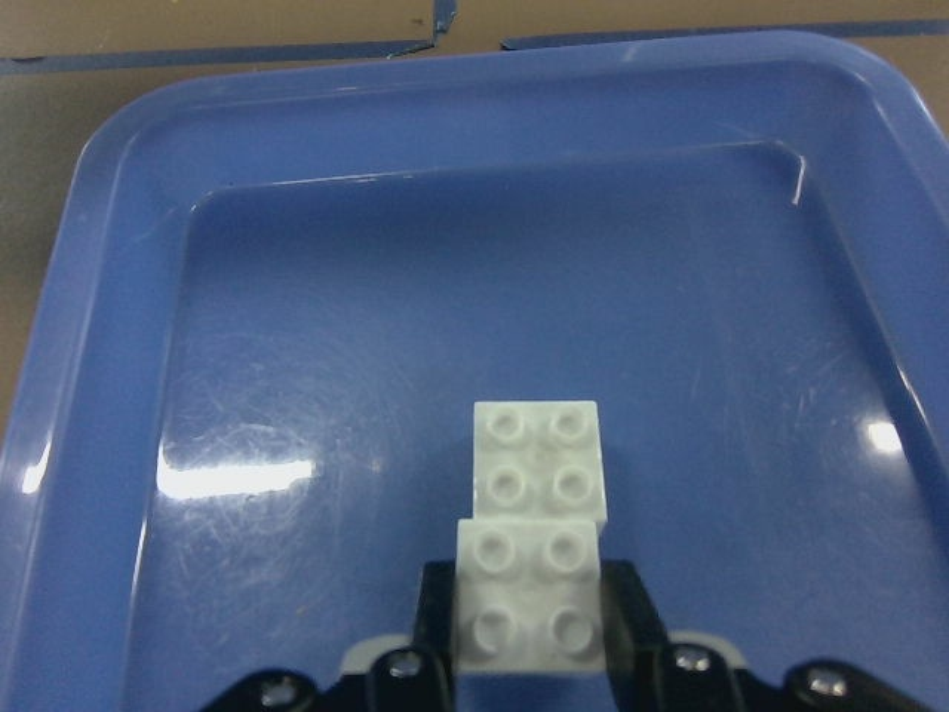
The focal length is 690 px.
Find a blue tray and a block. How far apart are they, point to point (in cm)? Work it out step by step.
Blue tray: at (684, 233), depth ≈ 23.2 cm
Block: at (539, 460), depth ≈ 17.2 cm
Difference in the image plane ≈ 8.6 cm
Depth difference = 23.2 - 17.2 = 6.0 cm
Distance = √(difference in the image plane² + depth difference²) = √(8.6² + 6.0²) = 10.5 cm
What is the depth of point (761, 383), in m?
0.204
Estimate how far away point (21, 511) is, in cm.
15.8
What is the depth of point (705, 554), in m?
0.179
